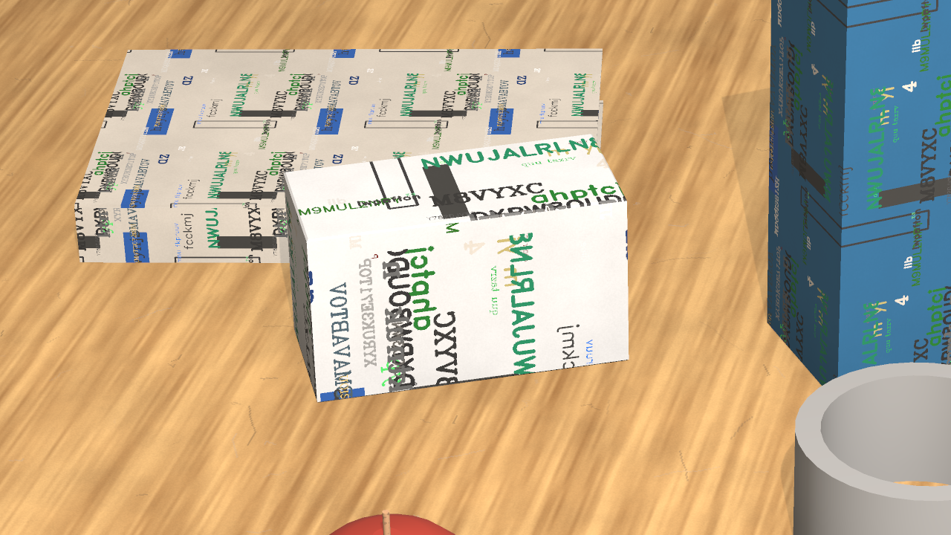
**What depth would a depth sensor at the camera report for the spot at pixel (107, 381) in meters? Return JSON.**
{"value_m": 1.36}

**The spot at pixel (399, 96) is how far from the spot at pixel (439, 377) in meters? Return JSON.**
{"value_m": 0.21}

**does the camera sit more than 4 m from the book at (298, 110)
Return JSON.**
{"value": false}

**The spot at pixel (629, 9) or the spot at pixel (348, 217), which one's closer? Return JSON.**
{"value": "spot at pixel (348, 217)"}

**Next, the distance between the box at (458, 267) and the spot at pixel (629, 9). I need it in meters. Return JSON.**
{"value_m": 0.37}

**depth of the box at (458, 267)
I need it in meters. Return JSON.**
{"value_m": 1.33}

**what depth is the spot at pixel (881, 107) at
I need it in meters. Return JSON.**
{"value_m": 1.27}

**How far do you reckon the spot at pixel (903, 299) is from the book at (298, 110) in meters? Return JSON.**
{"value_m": 0.33}

